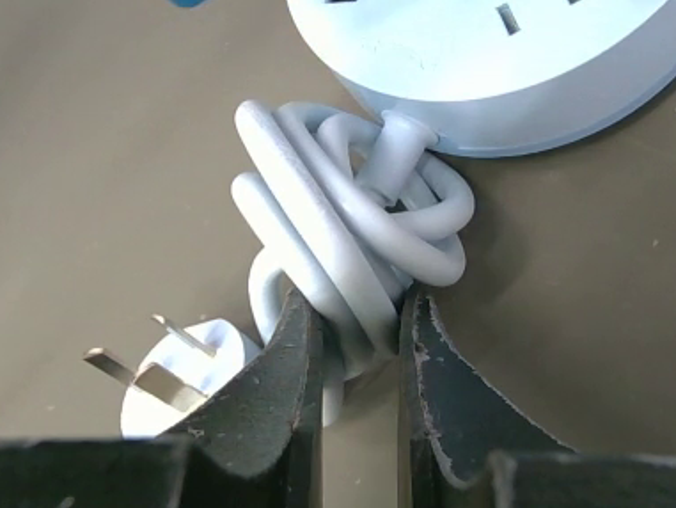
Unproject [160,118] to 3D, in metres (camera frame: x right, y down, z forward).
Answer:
(-0.056, -0.043, 0.223)

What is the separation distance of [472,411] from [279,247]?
0.061m

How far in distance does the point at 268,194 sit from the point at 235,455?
10.7 cm

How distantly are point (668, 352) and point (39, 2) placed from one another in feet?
0.837

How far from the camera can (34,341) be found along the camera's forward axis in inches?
9.04

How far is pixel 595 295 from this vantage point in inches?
5.73

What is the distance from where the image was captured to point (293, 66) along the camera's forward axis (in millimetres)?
201

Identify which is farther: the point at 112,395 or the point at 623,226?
the point at 112,395

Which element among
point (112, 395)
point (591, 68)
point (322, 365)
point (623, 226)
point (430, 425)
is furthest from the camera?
point (112, 395)

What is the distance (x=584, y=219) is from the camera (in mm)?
150

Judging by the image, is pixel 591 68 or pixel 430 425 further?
pixel 591 68

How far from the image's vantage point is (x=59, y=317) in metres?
0.227

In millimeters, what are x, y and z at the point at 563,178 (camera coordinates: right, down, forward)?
(51, -17, 154)

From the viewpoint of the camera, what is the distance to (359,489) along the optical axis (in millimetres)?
95

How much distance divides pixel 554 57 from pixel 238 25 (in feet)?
0.393

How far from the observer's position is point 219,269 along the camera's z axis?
198 millimetres

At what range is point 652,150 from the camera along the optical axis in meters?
0.145

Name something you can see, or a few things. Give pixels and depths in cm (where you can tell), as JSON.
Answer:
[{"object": "white cable", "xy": [350, 215]}, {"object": "round hub", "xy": [531, 11], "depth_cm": 13.0}, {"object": "loose plug", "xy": [167, 384], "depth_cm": 16.8}]
